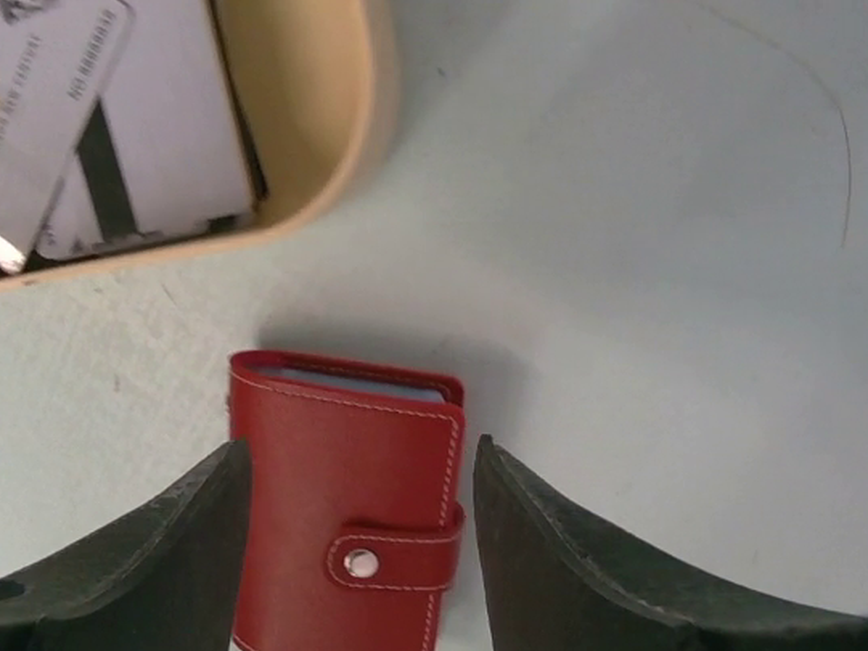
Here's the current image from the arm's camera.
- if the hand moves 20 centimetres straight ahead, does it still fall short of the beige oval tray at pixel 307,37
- No
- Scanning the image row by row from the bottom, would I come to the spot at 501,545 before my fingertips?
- Yes.
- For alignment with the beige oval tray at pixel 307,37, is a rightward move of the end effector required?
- No
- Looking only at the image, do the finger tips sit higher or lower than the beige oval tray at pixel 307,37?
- The finger tips are lower in the image.
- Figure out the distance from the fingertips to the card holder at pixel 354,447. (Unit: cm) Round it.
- From the fingertips, the distance to the card holder at pixel 354,447 comes to 5 centimetres.
